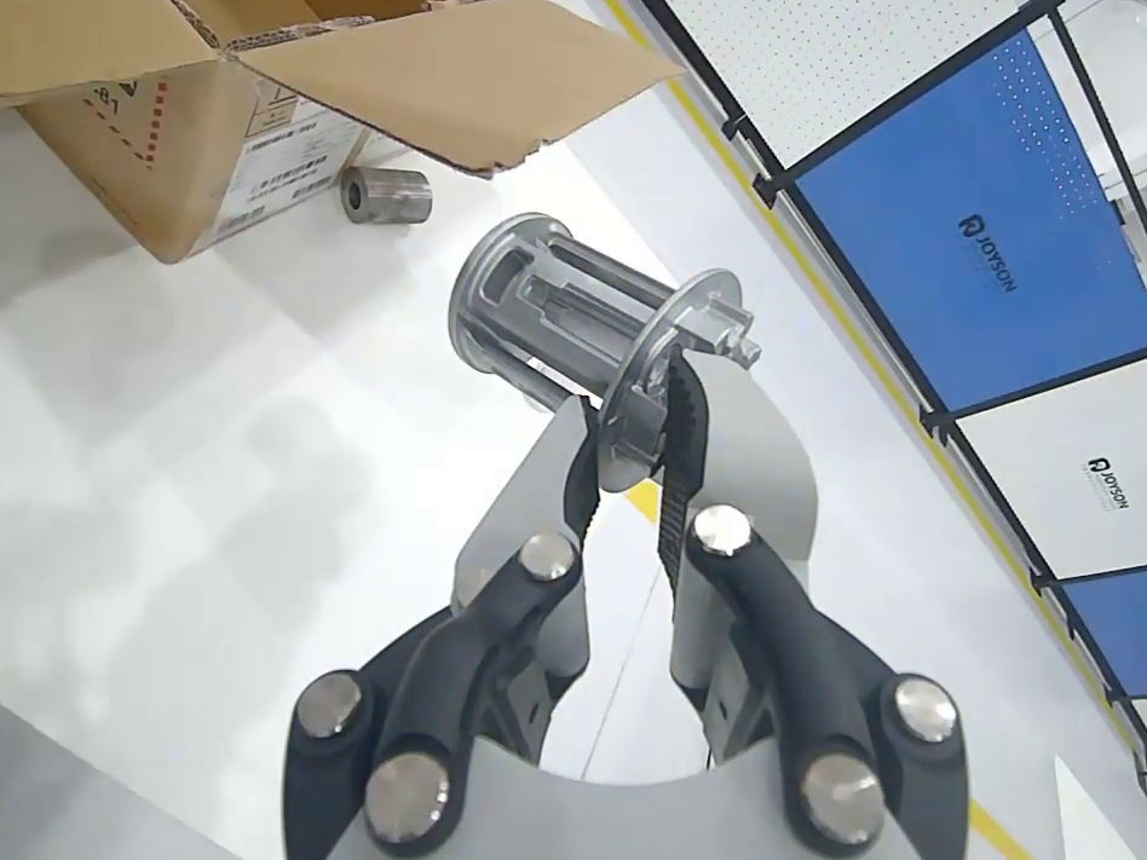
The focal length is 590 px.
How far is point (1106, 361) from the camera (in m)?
2.47
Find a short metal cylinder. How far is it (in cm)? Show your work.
Location: (386, 197)
Edge pixels: (341, 194), (433, 198)
Span in the image = √((433 - 341)² + (198 - 194)²) = 92 px
Actual span ≈ 6.3 cm
Depth = focal length × actual span / span in the image = 590 × 6.3 / 92 = 40.4 cm
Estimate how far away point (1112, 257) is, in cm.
219.1
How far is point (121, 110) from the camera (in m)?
0.26
